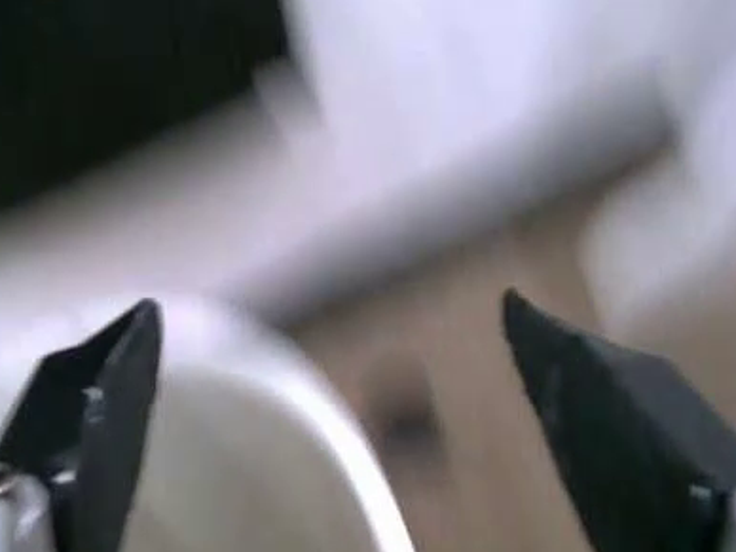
Input: Where along the depth axis is the spot at [186, 88], counting from the camera (inches)?
Output: 15.8 in
Input: depth from camera for the spot at [139, 262]
In inches, please.
Output: 20.3 in
Input: Can you estimate how far the spot at [452, 76] is from the spot at [139, 262] (inches)?
Output: 11.6 in
Input: the depth at the spot at [490, 228] (inches)?
Output: 24.3 in
Input: Measure the straight-line distance from the spot at [291, 19] to the spot at [186, 88]. In inches, please.
Output: 3.2 in
Input: When you look at this picture and think about how far things are from the camera, which would you say is nearer, the spot at [452, 76] or the spot at [291, 19]?
Output: the spot at [291, 19]
Input: Checking: how far is the spot at [412, 203] from my camera right now (inches)?
Output: 23.9 in
